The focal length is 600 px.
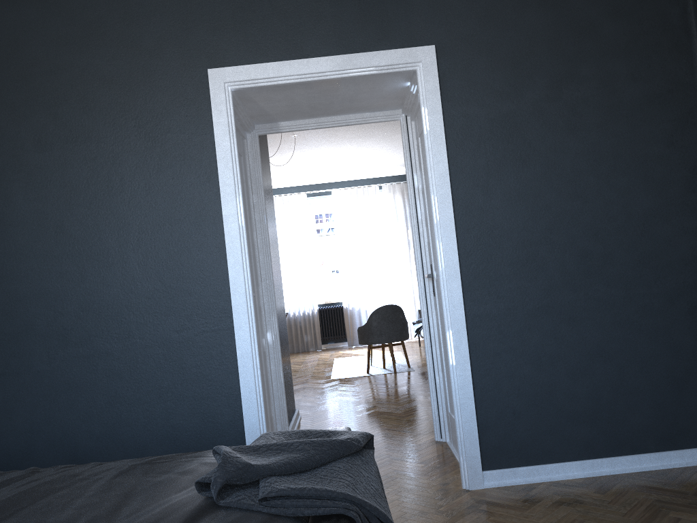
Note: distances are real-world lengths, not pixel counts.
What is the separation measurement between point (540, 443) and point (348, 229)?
772 centimetres

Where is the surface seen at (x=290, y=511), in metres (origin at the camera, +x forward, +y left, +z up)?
(1.41, 0.13, -0.56)

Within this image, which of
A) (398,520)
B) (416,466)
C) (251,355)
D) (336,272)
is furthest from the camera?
(336,272)

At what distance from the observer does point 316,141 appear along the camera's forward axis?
7887 millimetres

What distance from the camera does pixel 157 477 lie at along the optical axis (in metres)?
1.70

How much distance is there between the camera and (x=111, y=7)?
313cm

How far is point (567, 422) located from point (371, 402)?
263 cm

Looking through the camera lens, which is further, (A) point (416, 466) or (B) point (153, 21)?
(A) point (416, 466)

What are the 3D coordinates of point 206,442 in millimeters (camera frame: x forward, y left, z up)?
(3086, 726, -875)

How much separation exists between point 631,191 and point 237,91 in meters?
2.17

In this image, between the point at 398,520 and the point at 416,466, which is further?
the point at 416,466

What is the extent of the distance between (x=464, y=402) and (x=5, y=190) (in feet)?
8.51

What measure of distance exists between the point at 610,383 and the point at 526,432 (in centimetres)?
50

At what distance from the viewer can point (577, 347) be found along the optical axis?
3099mm

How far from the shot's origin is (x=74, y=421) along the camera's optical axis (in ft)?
10.1

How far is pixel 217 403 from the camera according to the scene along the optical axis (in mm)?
3090

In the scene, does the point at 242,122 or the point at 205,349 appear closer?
the point at 205,349

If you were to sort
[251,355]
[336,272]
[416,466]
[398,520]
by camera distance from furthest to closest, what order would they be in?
1. [336,272]
2. [416,466]
3. [251,355]
4. [398,520]

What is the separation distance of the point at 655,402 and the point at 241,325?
2.16 meters

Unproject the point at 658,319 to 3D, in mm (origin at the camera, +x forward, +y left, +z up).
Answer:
(3102, -1593, -250)

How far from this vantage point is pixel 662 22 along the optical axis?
3.13 meters

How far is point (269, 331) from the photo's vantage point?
4008 millimetres

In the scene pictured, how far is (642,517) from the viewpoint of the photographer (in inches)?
99.4
